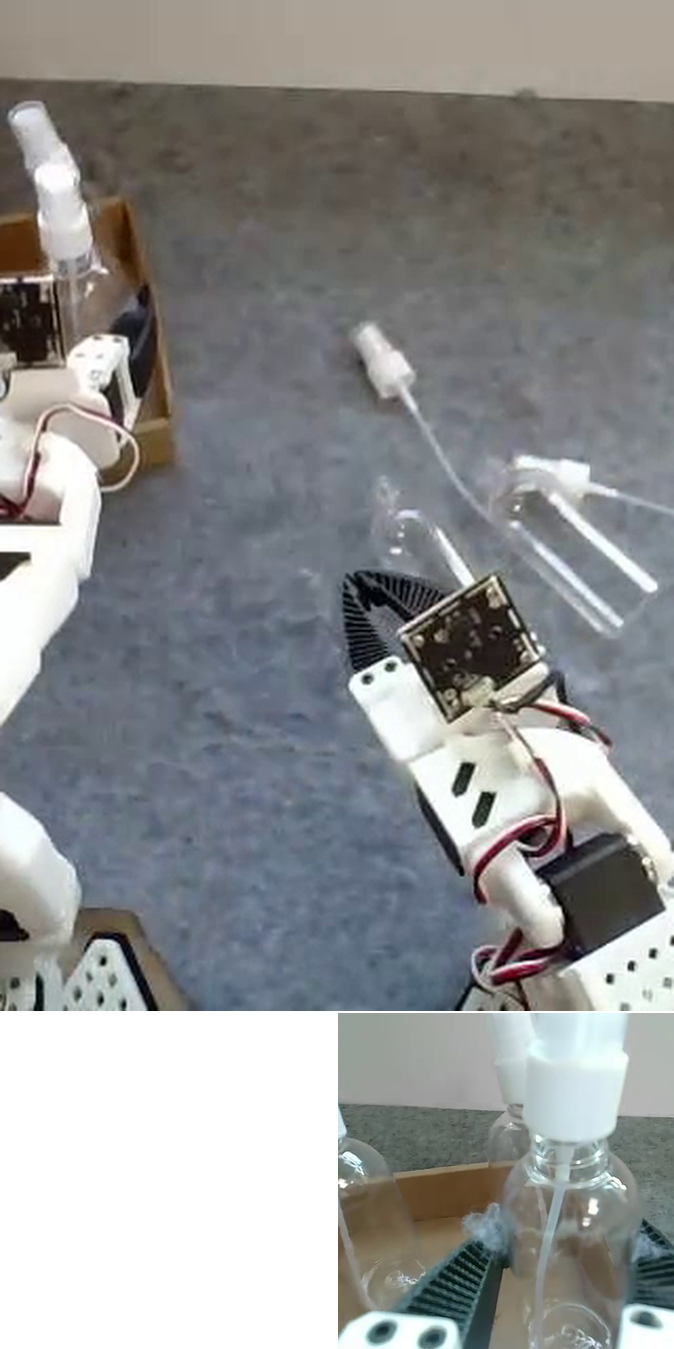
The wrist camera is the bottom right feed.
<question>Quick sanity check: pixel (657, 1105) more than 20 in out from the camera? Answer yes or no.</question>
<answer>no</answer>
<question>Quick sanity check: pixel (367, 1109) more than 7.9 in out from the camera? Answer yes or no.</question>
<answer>yes</answer>
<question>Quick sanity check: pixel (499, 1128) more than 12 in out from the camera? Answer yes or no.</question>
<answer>no</answer>
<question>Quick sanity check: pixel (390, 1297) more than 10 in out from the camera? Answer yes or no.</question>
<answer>no</answer>
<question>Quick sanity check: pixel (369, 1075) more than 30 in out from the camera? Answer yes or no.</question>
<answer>no</answer>
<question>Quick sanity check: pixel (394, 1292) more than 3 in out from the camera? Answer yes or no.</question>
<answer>yes</answer>
